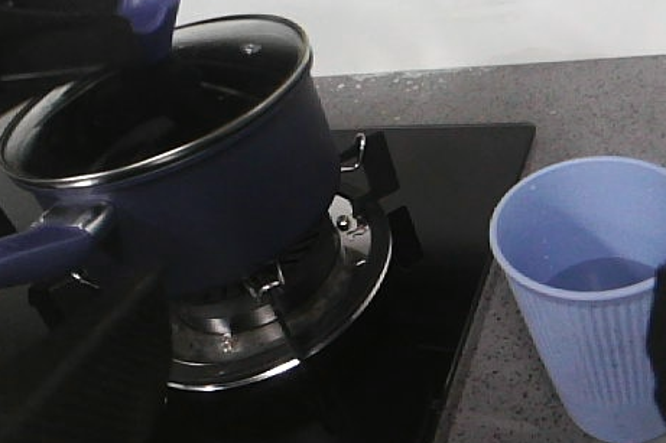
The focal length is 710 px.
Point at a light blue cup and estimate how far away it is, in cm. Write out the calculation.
Position in the image: (582, 231)
Edge pixels: (562, 401), (613, 155)
Apparent size = √((613 − 562)² + (401 − 155)²) = 251 px
Actual size ≈ 10.9 cm
Depth = focal length × actual size / apparent size = 710 × 10.9 / 251 = 30.8 cm
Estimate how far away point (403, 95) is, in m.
0.618
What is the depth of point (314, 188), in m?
0.377
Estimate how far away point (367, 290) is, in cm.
41.3
